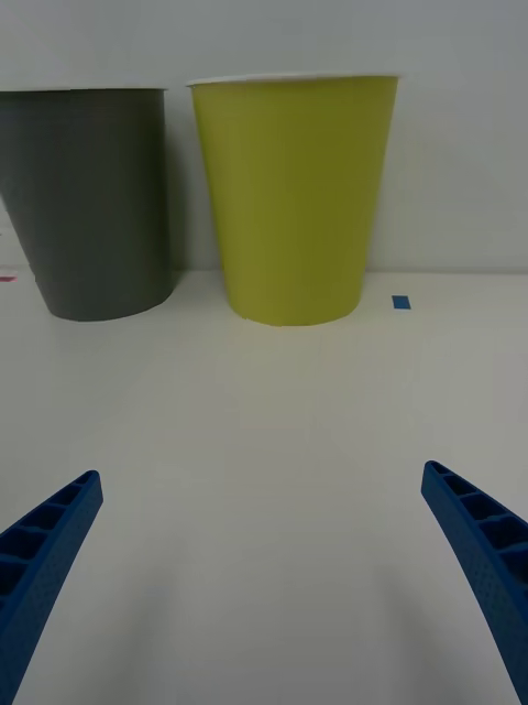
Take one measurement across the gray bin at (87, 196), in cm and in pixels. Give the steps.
Actual size ~ 22.9 cm
Edge pixels: (79, 90), (89, 320)
Apparent size = sqrt((89 - 79)**2 + (320 - 90)**2) = 230 px
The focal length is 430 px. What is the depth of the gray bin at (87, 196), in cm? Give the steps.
Distance = focal length * actual size / apparent size = 430 * 22.9 / 230 = 42.8 cm
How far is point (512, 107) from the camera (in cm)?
48.5
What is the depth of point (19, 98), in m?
0.362
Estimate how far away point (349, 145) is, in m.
0.371
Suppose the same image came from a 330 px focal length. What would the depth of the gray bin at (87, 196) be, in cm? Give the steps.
Distance = focal length * actual size / apparent size = 330 * 22.9 / 230 = 32.9 cm
